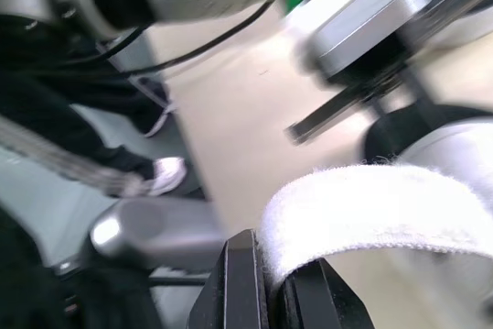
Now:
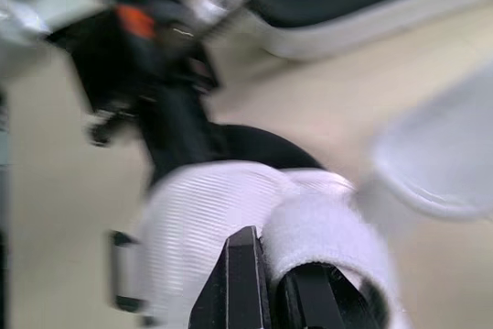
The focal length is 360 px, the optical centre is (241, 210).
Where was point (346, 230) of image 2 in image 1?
moved
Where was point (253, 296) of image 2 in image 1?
on the gripper
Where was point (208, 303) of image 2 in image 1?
on the gripper
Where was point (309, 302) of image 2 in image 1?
on the gripper
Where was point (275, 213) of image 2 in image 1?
moved
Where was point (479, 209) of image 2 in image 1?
out of view
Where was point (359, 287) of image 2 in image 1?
on the gripper
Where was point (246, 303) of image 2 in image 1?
on the gripper
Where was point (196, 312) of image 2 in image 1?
on the gripper
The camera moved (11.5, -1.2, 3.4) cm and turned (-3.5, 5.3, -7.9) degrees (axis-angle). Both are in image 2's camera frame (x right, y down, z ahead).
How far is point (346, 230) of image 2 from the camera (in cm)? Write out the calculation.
In image 1: it moved, so can't triangulate
Depth by eye ≈ 8.1 cm
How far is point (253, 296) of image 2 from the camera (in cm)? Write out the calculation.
In image 1: it moves with the camera, so can't triangulate
Depth by eye ≈ 6.7 cm
